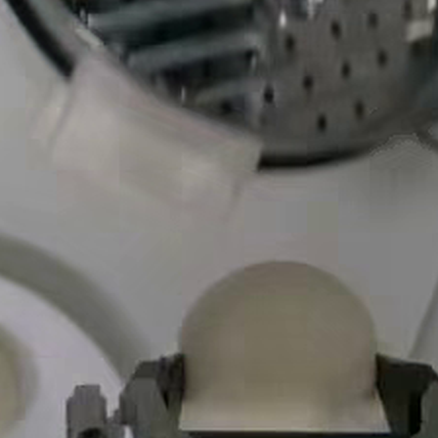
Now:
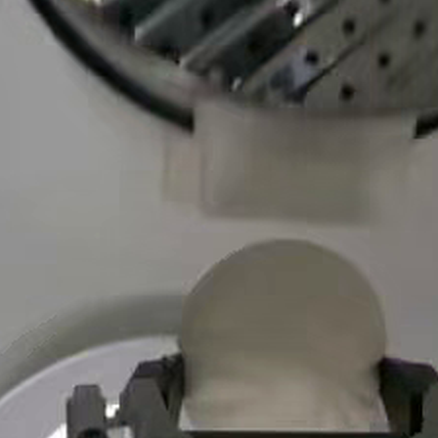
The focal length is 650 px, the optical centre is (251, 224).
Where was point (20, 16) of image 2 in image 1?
out of view
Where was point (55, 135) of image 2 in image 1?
out of view
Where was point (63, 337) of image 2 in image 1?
out of view
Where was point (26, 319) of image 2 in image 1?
out of view
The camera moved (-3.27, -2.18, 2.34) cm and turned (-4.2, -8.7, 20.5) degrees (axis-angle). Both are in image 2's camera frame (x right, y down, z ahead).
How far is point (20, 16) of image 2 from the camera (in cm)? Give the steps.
Match in image 1: out of view, so can't triangulate
Depth ≈ 43.5 cm
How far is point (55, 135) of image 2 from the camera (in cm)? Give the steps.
Match in image 1: out of view, so can't triangulate
Depth ≈ 42.9 cm
